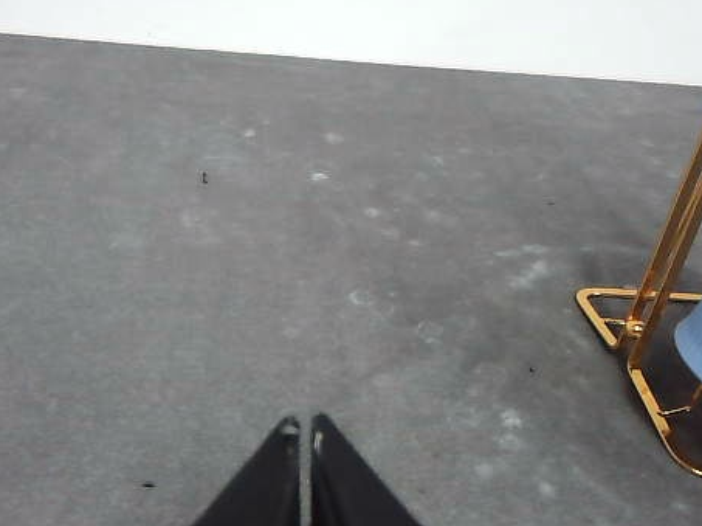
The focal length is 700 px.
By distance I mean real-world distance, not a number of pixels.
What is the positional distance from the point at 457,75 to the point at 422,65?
0.121 feet

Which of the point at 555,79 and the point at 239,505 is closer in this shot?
the point at 239,505

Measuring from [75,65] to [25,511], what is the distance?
479 millimetres

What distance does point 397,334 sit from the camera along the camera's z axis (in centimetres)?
34.4

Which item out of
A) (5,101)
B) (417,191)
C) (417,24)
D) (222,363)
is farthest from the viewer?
(417,24)

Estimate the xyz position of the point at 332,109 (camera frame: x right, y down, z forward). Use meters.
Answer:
(-0.016, -0.129, 0.593)

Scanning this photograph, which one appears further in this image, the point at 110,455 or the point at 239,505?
the point at 110,455

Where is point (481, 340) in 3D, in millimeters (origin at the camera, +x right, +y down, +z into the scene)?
(64, 38, 349)

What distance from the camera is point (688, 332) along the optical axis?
286 millimetres

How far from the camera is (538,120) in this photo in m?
0.631

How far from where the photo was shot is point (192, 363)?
307 millimetres

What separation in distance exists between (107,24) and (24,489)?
536mm

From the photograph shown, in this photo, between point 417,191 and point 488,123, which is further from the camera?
point 488,123

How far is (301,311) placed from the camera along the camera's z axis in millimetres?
349

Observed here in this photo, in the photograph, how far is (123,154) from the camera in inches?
18.71

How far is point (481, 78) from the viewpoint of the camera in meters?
0.715

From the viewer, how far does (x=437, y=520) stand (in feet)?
0.839

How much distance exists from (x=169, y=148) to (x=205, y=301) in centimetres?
18.5

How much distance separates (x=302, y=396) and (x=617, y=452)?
5.18 inches

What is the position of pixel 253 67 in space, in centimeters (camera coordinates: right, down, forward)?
(-9.2, -18.5, 66.2)

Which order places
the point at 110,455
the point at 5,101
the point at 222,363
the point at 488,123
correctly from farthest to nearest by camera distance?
the point at 488,123
the point at 5,101
the point at 222,363
the point at 110,455

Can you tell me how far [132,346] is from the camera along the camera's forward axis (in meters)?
0.311

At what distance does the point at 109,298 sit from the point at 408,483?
0.558ft
